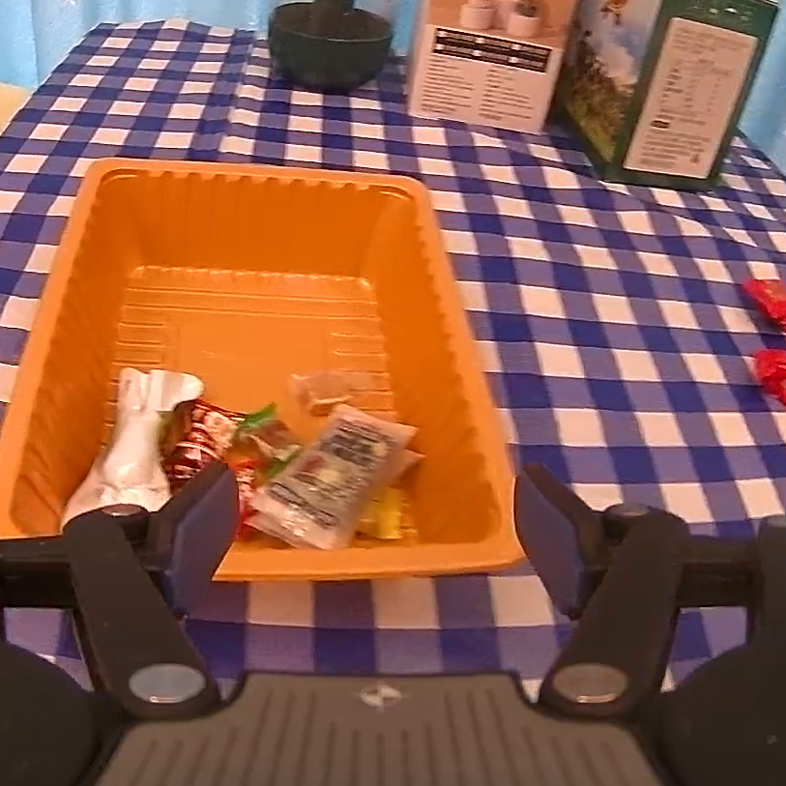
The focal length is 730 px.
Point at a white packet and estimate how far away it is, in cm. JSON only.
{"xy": [314, 503], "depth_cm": 30.4}
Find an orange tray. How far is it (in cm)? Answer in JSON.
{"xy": [240, 276], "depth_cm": 46.1}
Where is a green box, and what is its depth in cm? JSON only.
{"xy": [669, 41], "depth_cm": 54.8}
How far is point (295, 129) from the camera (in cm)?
62.1
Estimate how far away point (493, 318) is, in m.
0.47
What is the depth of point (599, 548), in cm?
9.3
